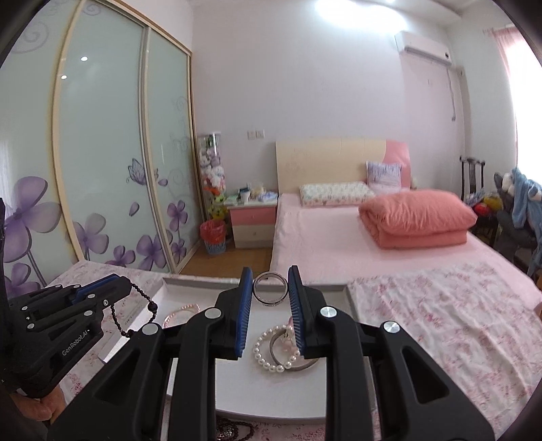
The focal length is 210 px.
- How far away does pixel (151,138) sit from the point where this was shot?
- Roughly 4.4 ft from the viewpoint.
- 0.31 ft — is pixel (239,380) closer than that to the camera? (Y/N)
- N
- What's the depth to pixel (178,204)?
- The camera is 5.9 ft from pixel (178,204).
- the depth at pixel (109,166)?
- 3.2 ft from the camera.
